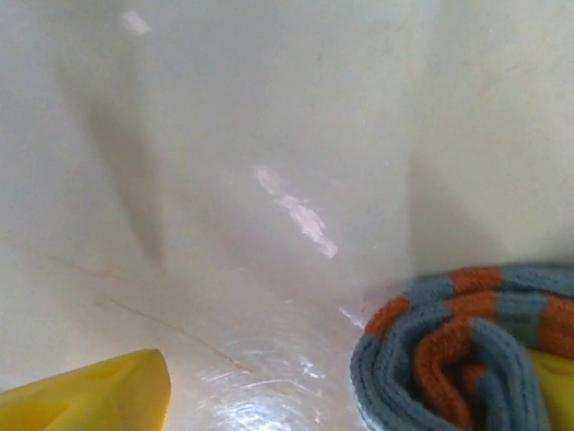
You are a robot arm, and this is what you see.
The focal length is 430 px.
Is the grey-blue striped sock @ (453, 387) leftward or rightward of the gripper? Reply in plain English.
To line up with the grey-blue striped sock @ (453, 387), the gripper must shift right.
